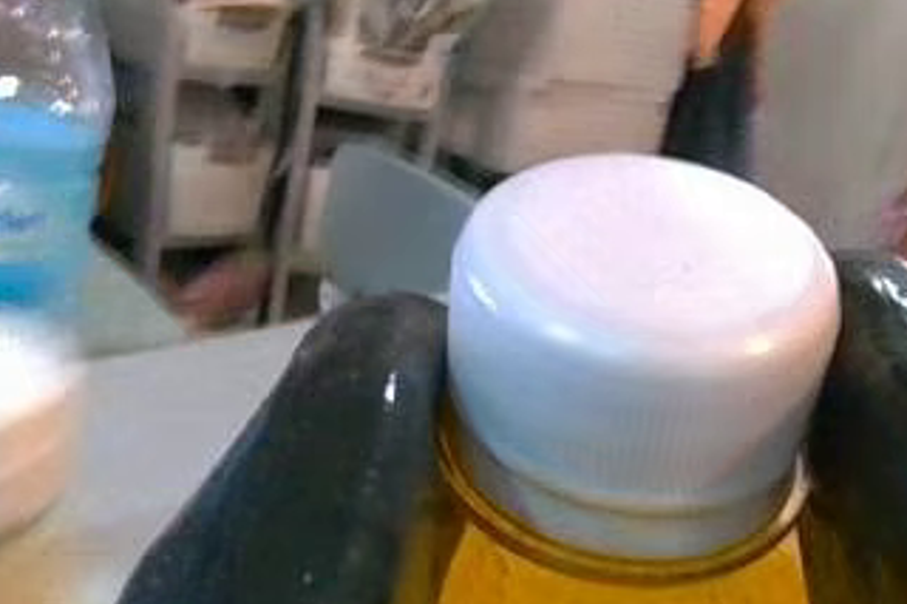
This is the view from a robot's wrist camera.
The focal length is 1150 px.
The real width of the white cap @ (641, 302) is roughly 26 mm.
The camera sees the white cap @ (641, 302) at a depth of 78 mm.
